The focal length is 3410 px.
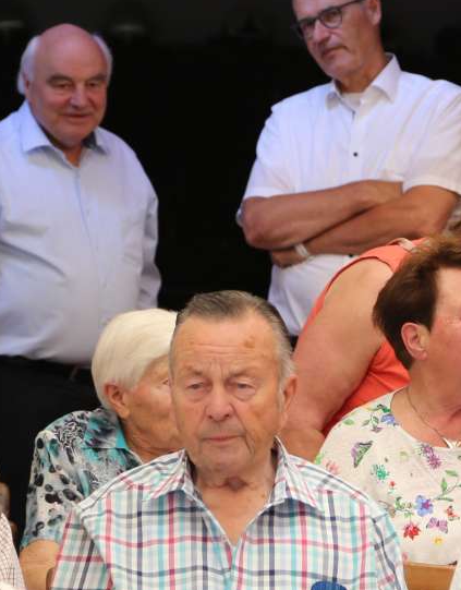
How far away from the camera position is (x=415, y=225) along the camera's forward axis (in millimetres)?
10107

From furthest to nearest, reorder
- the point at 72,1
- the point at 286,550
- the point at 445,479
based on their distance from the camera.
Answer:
1. the point at 72,1
2. the point at 445,479
3. the point at 286,550

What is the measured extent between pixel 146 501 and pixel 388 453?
137 centimetres

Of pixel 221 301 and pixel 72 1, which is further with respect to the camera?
pixel 72 1

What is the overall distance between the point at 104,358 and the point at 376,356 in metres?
0.77

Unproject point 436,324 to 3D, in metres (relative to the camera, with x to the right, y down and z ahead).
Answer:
(0.49, 0.07, 8.08)

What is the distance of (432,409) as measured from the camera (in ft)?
26.6

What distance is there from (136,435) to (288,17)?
6.14ft

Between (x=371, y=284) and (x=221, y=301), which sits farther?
(x=371, y=284)

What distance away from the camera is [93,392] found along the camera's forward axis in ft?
32.9

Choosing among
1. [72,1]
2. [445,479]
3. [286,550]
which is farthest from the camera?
[72,1]

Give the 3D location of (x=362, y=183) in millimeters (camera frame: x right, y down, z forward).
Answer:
(394, -332, 10169)

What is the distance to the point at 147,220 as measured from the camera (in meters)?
9.98

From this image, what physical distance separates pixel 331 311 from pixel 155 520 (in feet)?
7.49

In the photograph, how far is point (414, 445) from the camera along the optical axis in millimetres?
7988

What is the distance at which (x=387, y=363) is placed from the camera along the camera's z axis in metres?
8.82

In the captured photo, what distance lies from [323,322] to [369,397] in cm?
24

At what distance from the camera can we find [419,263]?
8.28 metres

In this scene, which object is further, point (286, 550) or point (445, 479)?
point (445, 479)

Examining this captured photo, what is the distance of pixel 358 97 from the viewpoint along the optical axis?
10106 mm

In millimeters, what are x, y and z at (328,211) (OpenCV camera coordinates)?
(293, -250, 10162)

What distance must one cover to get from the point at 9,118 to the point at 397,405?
2133 mm

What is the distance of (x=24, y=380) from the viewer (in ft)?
32.7
